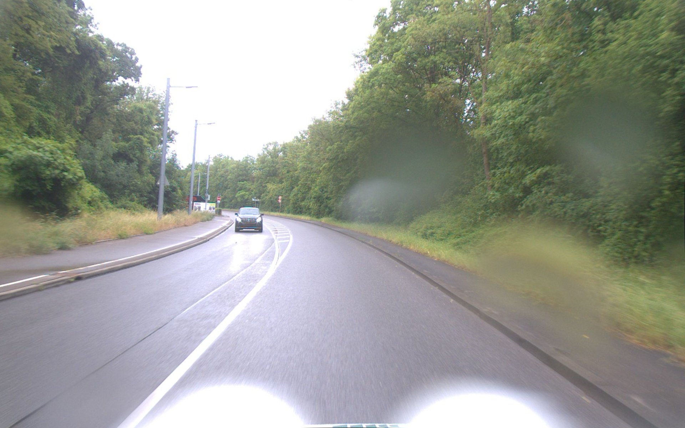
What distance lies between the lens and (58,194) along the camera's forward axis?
21.4 m

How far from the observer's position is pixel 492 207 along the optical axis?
23.3 metres

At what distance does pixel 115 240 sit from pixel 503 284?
53.2ft

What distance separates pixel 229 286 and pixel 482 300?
5240 millimetres

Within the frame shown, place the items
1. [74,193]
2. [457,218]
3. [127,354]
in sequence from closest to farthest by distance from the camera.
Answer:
1. [127,354]
2. [74,193]
3. [457,218]

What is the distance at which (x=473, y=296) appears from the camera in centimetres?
1005

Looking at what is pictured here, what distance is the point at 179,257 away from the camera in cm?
1849

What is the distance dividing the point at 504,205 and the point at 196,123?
37.5 metres

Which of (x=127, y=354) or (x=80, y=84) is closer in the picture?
(x=127, y=354)

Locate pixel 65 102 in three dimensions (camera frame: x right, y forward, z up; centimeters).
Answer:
(-1788, 3643, 651)

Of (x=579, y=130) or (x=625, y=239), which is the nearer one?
(x=625, y=239)

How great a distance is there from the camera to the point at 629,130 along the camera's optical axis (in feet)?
41.6

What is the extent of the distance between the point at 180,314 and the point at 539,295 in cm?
601

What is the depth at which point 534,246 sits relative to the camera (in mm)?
19047

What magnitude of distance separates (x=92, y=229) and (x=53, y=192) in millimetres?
2912

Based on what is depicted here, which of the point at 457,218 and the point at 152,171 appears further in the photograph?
the point at 152,171

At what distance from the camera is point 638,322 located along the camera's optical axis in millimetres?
6809

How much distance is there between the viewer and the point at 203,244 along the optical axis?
85.4 ft

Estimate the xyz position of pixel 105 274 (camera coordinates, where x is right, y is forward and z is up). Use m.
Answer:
(-5.67, 13.43, -1.42)

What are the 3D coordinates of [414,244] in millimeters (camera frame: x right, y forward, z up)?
(2742, 23699, -1340)

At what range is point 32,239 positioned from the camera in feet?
51.0

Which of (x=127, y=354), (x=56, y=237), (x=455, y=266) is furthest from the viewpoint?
(x=56, y=237)

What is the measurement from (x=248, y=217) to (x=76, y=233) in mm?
23989
